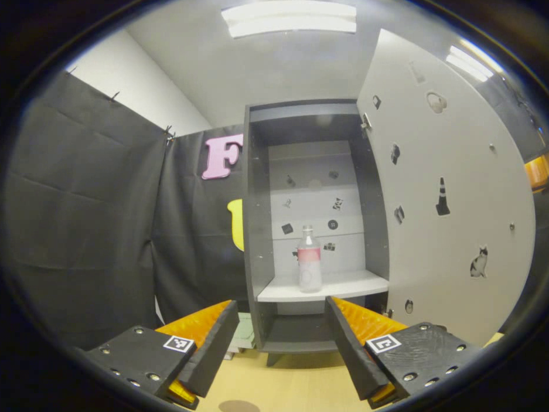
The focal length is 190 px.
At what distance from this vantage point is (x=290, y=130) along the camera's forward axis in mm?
692

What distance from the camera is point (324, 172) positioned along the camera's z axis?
0.801m

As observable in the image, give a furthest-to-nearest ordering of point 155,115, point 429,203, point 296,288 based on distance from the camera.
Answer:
point 155,115 → point 296,288 → point 429,203

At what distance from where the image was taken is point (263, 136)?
74.0cm

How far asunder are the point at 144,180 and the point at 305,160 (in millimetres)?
1002

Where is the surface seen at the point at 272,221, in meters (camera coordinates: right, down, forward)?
(-0.008, 0.073, 0.789)

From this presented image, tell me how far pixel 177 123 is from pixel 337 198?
82.44 inches

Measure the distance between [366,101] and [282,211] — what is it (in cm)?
58.0

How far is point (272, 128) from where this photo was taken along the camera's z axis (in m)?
0.666

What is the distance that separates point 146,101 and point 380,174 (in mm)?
2078

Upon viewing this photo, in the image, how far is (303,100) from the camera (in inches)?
21.92

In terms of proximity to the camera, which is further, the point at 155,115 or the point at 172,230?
the point at 155,115

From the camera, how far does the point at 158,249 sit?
3.176 ft

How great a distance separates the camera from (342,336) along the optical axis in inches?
3.30

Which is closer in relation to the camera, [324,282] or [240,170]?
[324,282]

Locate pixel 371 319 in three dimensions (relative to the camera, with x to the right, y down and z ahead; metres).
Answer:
(0.064, 0.087, 0.091)

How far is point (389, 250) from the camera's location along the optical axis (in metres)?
0.411

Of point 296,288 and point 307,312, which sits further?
point 307,312

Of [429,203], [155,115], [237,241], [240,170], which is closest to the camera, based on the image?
[429,203]

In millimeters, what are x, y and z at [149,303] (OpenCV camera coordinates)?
(-745, 648, 779)

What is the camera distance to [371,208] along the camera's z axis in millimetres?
602

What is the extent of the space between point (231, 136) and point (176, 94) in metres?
1.572

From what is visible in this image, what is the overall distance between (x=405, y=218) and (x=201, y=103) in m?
2.914
